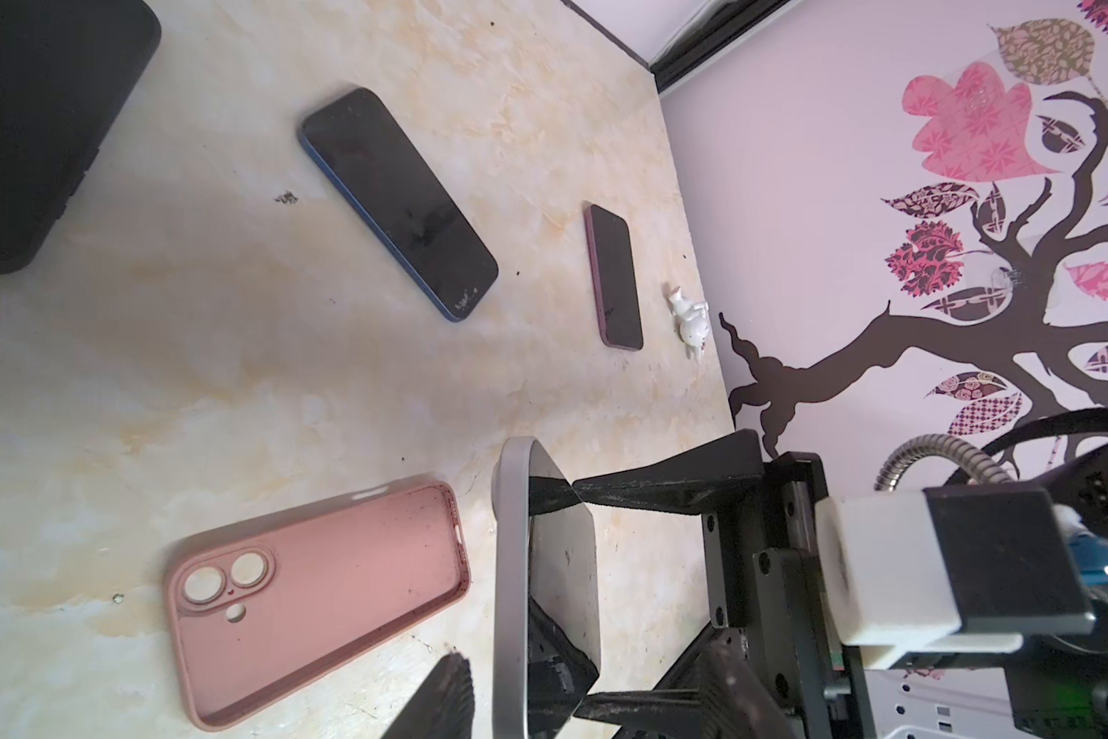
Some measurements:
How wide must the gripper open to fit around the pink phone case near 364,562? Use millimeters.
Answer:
About 81 millimeters.
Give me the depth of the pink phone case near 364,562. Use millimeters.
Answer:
About 273 millimeters.
